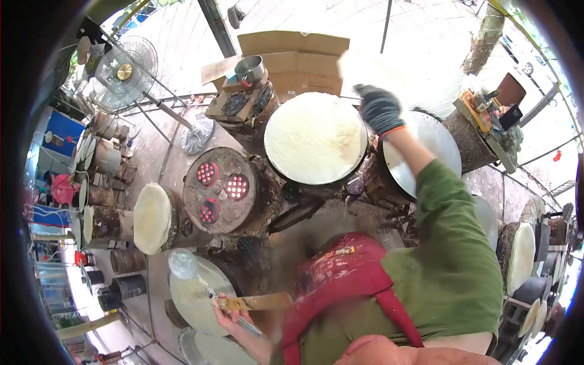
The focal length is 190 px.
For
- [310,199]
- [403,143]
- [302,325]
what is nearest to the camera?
[302,325]

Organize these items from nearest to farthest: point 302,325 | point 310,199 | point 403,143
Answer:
point 302,325, point 403,143, point 310,199

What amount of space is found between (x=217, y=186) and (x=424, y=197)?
705mm

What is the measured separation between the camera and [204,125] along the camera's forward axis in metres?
1.539

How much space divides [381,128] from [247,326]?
19.76 inches

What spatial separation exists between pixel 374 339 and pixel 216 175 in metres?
0.768

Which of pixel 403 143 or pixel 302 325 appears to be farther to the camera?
pixel 403 143

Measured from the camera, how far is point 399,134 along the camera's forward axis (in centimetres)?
32.2

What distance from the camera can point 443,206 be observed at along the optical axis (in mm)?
298

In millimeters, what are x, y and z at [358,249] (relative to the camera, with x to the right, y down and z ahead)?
(181, 187, 600)

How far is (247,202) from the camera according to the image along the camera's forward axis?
2.234ft

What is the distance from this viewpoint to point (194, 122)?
5.117ft

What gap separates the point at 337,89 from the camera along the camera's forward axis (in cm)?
145.0

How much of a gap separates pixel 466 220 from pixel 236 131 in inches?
37.58

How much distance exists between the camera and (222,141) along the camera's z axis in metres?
1.573

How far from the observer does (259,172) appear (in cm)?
77.5

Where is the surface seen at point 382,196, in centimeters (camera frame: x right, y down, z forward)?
(39.8, 1.2, 90.5)

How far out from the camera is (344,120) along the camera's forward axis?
2.175ft

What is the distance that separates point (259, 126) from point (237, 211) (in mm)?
442

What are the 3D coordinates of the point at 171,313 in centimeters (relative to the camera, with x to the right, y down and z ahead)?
(-108.6, 96.8, 99.8)

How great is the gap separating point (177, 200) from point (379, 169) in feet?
3.287
